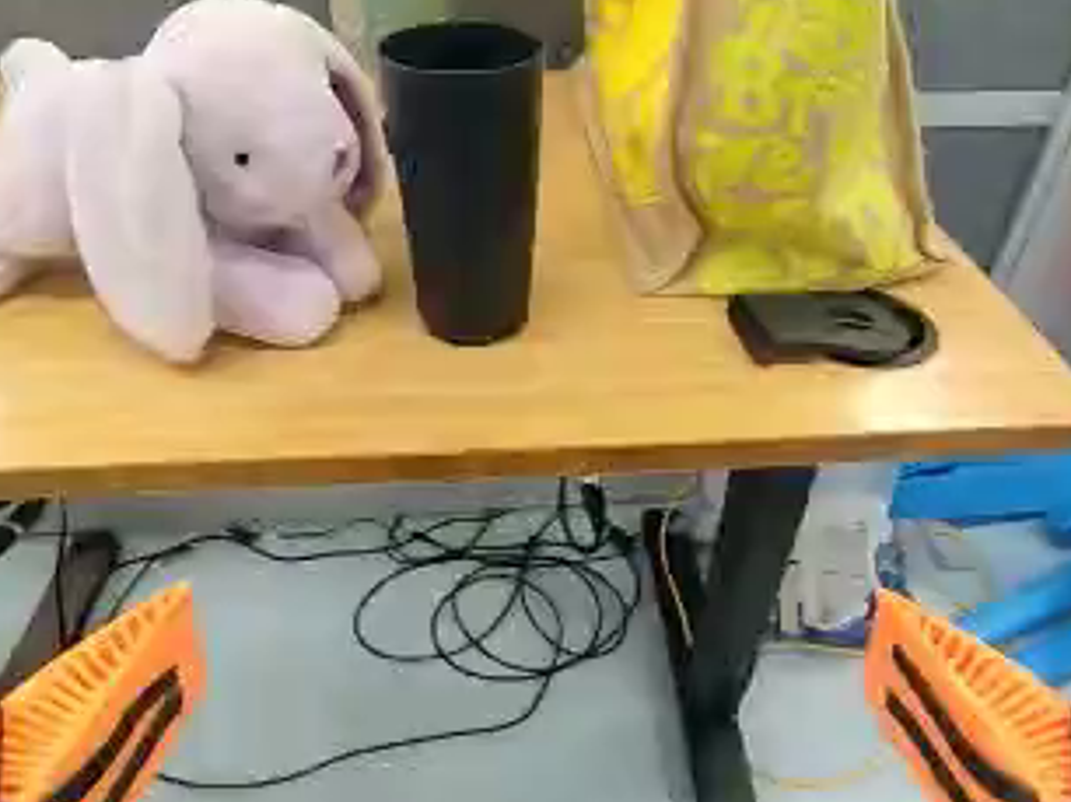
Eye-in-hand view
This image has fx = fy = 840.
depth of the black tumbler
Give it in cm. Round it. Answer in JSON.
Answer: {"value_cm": 44}
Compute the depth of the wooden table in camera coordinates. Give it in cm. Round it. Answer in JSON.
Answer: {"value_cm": 47}
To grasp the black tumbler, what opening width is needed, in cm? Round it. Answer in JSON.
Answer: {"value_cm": 7}
